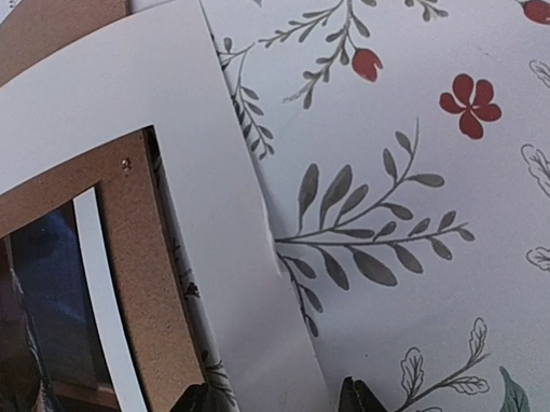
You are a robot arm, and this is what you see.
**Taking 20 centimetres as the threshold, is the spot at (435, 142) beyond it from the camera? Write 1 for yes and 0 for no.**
0

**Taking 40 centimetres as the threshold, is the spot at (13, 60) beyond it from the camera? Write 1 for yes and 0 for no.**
0

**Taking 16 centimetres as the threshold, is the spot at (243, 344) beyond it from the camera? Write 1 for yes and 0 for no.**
0

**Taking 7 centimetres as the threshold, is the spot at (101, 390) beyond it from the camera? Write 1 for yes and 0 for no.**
1

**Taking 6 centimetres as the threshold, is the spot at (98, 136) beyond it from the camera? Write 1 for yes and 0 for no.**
1

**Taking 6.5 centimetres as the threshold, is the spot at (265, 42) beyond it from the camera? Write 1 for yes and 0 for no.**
1

